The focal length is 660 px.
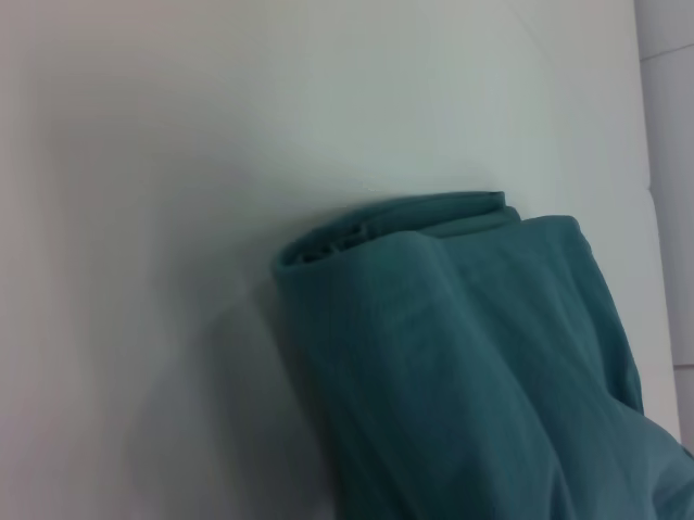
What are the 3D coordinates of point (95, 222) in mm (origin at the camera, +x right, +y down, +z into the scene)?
(-61, -9, 162)

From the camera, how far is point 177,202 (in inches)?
7.25

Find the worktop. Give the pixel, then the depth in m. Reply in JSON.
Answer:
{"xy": [161, 217], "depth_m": 0.178}

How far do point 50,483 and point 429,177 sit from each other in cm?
22.4

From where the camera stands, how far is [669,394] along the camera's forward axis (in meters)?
0.690

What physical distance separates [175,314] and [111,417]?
32mm

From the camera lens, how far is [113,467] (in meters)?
0.156

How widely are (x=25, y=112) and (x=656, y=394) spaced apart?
2.088 feet

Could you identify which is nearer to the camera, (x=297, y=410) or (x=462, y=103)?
(x=297, y=410)

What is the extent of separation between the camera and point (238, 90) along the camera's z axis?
0.214m

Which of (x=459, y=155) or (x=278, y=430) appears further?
(x=459, y=155)

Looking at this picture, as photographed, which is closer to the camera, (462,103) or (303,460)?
(303,460)

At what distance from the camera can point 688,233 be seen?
2.560 ft

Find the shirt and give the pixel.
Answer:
(456,345)

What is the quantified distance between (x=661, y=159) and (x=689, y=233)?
10.0cm

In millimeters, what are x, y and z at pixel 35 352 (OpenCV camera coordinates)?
(-68, 20, 145)

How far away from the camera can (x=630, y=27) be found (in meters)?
0.816

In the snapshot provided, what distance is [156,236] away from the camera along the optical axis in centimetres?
17.6

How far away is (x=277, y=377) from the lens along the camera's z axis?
206 millimetres
